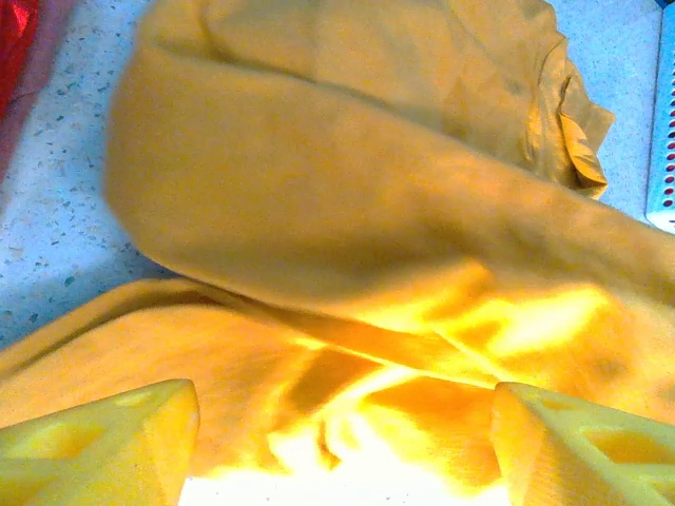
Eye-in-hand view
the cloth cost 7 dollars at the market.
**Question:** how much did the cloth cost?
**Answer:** the cloth cost 7 dollars.

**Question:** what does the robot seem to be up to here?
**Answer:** it looks like it's handling a piece of cloth, maybe to fold it or pick it up.

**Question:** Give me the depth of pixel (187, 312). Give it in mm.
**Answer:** 170mm, roughly.

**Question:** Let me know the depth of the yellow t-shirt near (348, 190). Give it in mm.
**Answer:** 160mm or so.

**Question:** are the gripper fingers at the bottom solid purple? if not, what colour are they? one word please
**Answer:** yellow

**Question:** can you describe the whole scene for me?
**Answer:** a crumpled yellow-orange cloth lies across a pale, speckled surface, with two yellow gripper fingers reaching in from the bottom corners. there's something shiny and red at the top left and a light blue edge with a row of holes at the right. the bottom middle is washed out by bright light.

